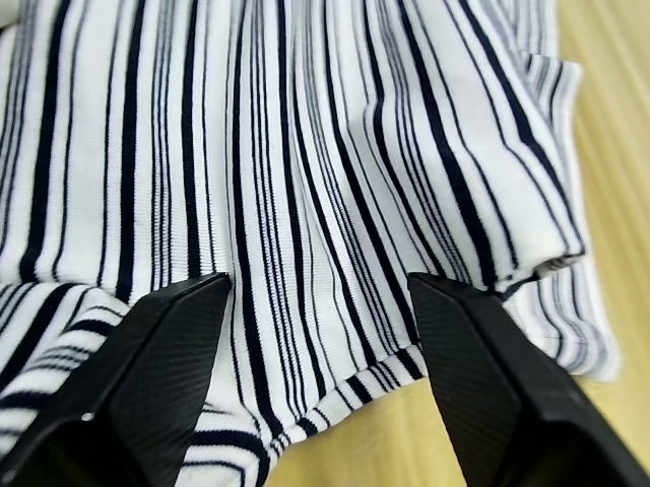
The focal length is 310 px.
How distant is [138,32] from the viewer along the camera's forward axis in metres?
0.11

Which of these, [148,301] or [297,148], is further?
[297,148]

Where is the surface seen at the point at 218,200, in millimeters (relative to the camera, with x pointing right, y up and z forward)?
(-39, 23, 115)

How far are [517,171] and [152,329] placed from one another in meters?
0.10

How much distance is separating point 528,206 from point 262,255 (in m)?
0.09

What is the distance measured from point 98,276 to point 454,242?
111mm

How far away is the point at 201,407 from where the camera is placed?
0.08 m

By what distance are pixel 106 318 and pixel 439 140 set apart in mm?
111

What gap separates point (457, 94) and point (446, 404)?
3.72 inches

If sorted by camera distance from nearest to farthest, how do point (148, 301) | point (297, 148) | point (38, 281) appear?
point (148, 301)
point (38, 281)
point (297, 148)

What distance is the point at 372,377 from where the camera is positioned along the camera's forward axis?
116 mm

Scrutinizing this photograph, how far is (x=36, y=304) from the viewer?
0.09 m

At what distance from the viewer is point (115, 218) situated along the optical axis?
0.10 metres

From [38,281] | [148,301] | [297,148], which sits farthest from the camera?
[297,148]

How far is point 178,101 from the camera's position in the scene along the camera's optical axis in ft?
0.38

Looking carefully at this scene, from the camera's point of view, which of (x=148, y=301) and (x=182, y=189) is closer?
(x=148, y=301)

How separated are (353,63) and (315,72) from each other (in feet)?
0.05

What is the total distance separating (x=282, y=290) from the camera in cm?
11.4

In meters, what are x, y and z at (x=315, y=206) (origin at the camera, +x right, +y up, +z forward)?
(-0.004, 0.021, 0.118)

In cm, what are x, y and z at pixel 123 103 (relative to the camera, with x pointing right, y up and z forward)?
(-7.1, 5.6, 10.9)

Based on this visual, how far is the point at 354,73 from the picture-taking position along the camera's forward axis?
0.408ft

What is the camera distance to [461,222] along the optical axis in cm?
8.8
